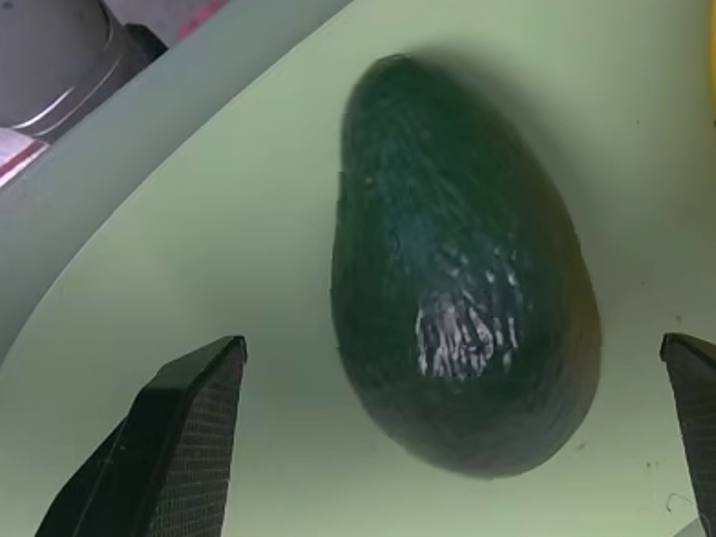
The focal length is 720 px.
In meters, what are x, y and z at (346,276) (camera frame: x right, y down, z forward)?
(-0.002, 0.002, 0.160)

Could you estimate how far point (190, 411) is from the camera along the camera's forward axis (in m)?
0.102

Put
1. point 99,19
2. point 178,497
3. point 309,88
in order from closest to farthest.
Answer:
point 178,497 → point 309,88 → point 99,19

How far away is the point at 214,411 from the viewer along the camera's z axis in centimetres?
11.3

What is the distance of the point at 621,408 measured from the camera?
0.676ft

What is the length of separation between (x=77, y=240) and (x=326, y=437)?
0.082 metres

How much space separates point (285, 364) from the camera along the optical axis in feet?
0.635

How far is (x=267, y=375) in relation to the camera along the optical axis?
0.193m

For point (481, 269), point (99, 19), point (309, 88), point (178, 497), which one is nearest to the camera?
point (178, 497)

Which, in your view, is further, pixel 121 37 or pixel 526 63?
pixel 121 37

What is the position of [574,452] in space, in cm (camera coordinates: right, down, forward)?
(6.4, 5.4, 20.6)

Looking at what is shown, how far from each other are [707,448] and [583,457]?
11.1 centimetres

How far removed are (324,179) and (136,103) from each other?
0.049 m

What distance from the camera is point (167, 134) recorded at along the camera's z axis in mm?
181

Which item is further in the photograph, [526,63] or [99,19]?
[99,19]

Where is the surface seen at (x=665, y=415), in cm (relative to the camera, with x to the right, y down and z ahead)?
(9.2, 4.4, 20.8)

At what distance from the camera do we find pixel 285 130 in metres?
0.183

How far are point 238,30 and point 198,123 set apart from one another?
2.4cm

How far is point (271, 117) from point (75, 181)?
0.050m

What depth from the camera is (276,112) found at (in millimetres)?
182

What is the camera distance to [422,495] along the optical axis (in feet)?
0.670

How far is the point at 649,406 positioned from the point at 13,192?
0.595 ft

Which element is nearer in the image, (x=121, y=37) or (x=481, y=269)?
(x=481, y=269)
